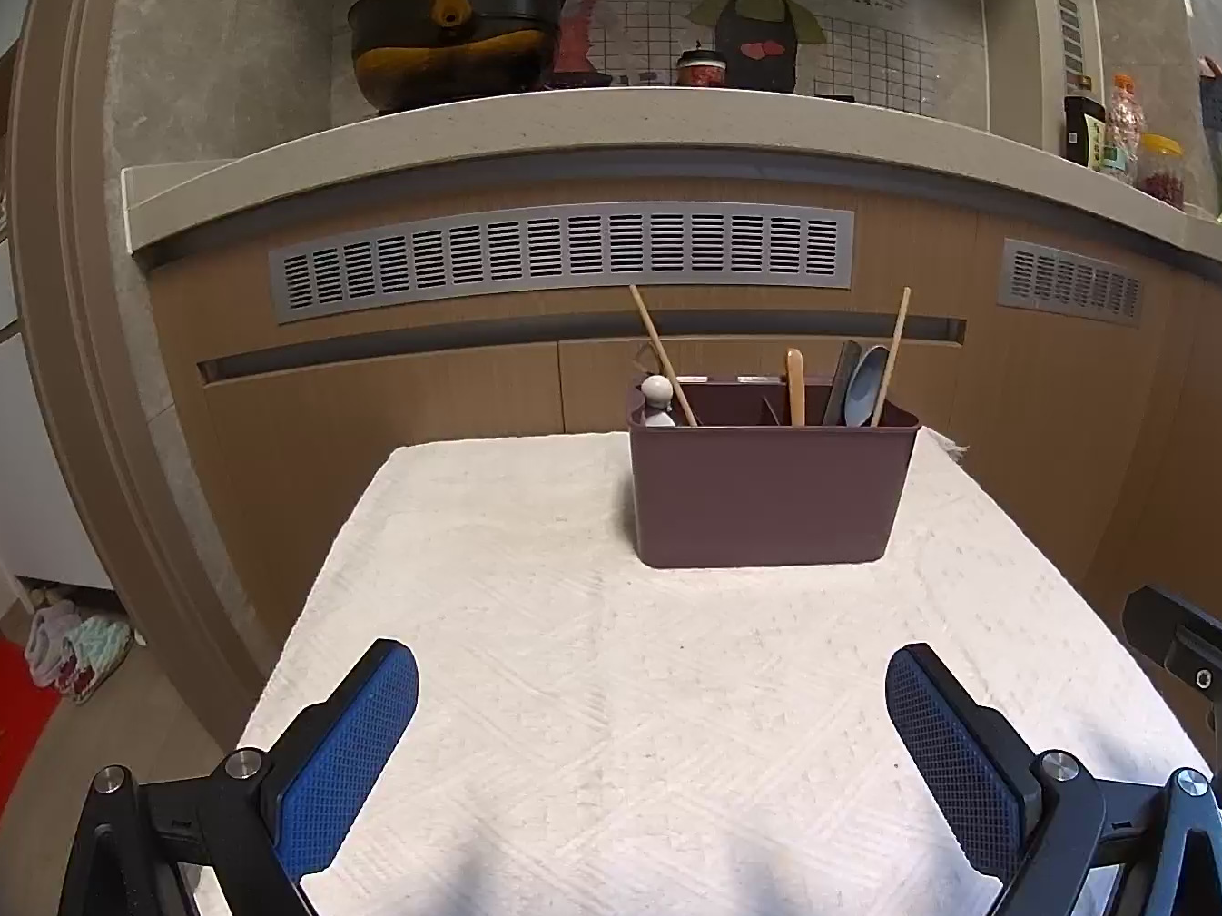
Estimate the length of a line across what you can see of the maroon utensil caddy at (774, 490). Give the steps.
Real size ≈ 13.0 cm
Edge pixels: (773, 382), (776, 564)
Apparent size = sqrt((776 - 773)^2 + (564 - 382)^2) = 182 px
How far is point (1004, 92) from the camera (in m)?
0.792
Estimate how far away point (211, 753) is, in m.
0.680
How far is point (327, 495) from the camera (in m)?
0.587
